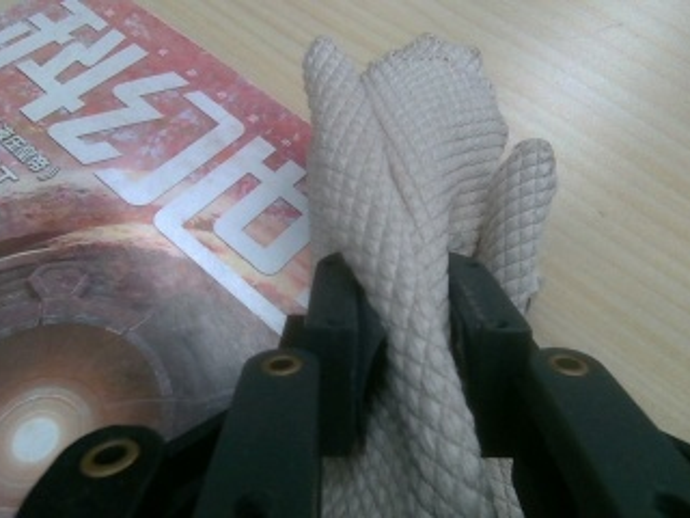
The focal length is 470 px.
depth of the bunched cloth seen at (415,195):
89 millimeters.
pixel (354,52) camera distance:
170 millimeters.
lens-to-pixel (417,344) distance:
74 millimeters.
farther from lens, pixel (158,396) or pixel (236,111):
Pixel (236,111).
